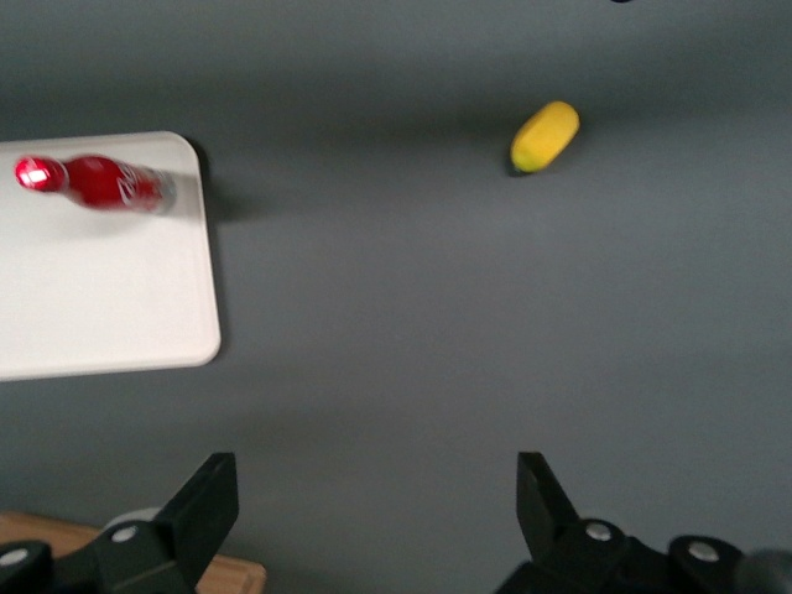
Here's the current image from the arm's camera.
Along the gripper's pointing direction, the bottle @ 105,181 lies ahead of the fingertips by 278mm.
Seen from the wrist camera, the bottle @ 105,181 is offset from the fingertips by 253mm to the left.
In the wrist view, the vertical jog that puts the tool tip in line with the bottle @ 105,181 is 121mm up.
